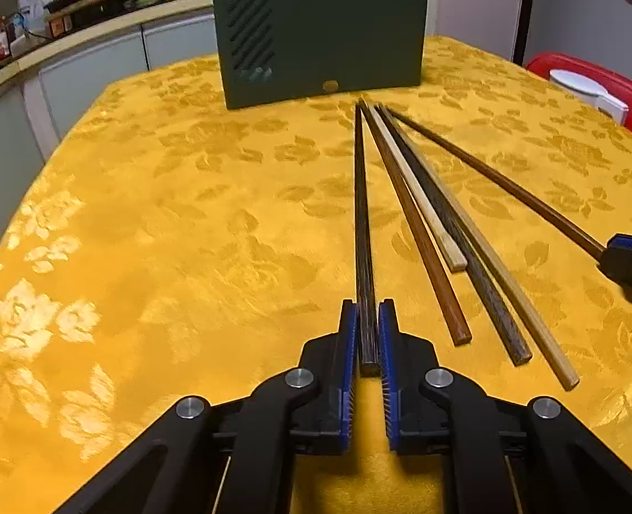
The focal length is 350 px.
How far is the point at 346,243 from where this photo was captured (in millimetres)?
173

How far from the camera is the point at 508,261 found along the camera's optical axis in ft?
0.508

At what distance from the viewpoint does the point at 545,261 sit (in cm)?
15.2

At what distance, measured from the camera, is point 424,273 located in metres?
0.155

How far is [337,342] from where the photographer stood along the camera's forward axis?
95 mm

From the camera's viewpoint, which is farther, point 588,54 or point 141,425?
point 588,54

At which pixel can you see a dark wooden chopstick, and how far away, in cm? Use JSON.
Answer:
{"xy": [364, 214], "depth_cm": 18.3}

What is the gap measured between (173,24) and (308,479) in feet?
3.423

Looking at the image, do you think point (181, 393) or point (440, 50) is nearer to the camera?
point (181, 393)

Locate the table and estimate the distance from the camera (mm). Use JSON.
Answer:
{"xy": [139, 191], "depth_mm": 221}

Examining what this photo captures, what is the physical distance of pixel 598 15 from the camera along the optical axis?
41.87 inches

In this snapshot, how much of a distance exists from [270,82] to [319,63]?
0.050 metres

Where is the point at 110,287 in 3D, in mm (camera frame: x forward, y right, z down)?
(161, -110, 18)

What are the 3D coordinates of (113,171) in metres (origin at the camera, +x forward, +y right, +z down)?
(0.246, -0.170, -0.065)

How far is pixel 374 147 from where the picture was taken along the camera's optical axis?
23.9 centimetres

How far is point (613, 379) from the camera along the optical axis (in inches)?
3.97

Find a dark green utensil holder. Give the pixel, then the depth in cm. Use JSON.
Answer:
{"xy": [325, 39], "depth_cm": 27.7}

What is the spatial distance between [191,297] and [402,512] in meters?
0.124

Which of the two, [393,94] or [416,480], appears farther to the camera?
[393,94]

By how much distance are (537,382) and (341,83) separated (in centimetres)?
30.9
